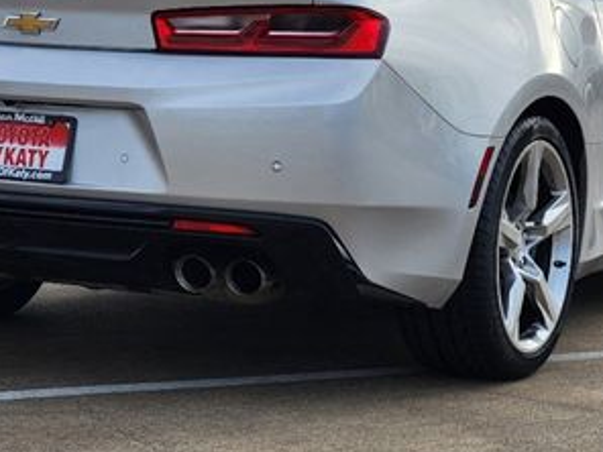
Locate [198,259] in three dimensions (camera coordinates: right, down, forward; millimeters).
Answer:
(-272, 89, 5925)

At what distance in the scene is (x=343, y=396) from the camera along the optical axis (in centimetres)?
623

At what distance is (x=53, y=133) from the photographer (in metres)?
5.99

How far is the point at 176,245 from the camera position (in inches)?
232

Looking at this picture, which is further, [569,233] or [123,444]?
[569,233]

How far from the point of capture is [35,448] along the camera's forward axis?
550 centimetres

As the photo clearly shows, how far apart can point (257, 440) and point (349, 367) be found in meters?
1.01

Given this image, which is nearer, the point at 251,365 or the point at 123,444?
the point at 123,444

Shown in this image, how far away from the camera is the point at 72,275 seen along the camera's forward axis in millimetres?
6053

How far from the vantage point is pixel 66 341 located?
22.9 feet

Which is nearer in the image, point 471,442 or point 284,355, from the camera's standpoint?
point 471,442

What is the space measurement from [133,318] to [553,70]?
5.60 ft

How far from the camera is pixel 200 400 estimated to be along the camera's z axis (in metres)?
6.12

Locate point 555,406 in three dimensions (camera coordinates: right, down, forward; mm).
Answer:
(696, 494, 6167)

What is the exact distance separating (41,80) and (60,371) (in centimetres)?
96

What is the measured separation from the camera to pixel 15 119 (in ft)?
19.9

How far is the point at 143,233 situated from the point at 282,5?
698mm

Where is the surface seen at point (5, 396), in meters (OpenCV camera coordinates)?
(-0.81, 0.46, 6.12)

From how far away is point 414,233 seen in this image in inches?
234

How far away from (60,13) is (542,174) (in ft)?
5.18

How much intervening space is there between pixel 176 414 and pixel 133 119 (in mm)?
787
